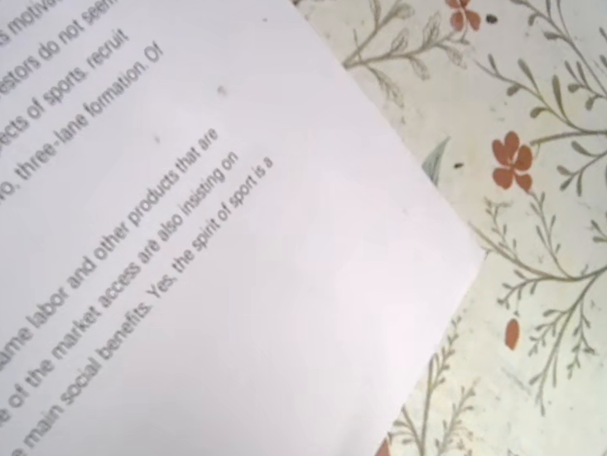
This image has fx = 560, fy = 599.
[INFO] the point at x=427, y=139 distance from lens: 0.164 m
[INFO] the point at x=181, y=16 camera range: 0.135 m
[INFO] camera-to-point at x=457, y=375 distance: 0.149 m
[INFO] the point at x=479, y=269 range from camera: 0.162 m
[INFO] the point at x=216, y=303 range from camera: 0.121 m
